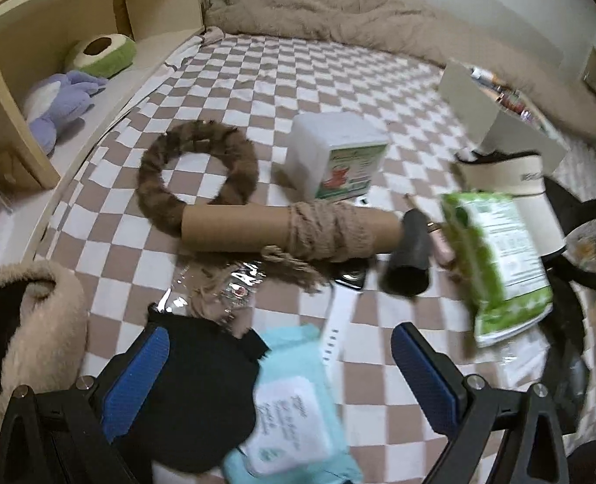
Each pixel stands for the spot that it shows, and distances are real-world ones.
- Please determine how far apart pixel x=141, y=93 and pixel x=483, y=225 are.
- 55.8 cm
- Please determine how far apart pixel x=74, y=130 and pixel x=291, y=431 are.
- 48.7 cm
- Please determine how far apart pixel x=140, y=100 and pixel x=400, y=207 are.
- 45.4 cm
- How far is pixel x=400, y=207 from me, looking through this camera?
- 32.6 cm
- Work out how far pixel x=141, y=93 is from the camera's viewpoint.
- 37.0 cm
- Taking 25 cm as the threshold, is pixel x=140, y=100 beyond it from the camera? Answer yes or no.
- Yes
